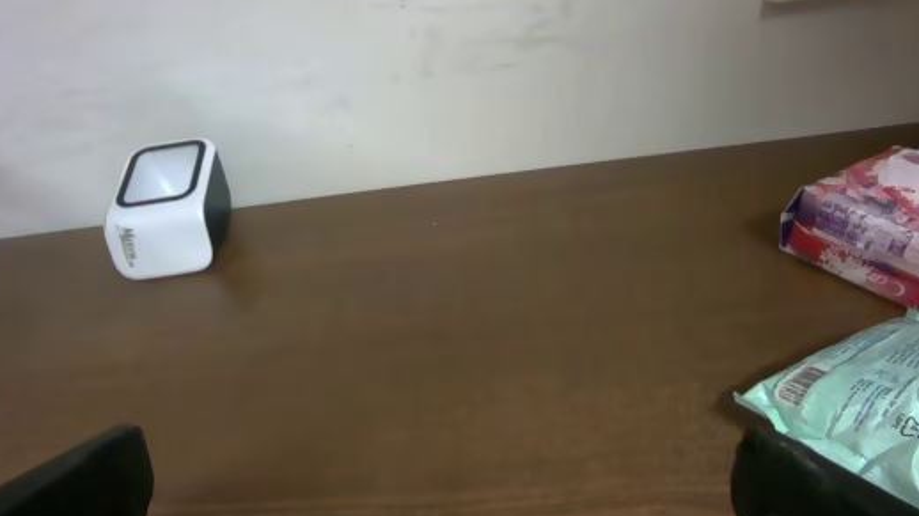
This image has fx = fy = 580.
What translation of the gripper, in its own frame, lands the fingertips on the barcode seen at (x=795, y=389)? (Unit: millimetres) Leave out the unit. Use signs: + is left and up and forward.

-173, -105, 150

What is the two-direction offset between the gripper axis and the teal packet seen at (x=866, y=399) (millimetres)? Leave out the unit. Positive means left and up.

-190, -95

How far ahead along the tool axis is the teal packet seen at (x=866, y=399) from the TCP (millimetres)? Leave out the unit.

130

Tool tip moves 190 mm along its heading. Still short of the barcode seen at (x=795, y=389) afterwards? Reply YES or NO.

NO

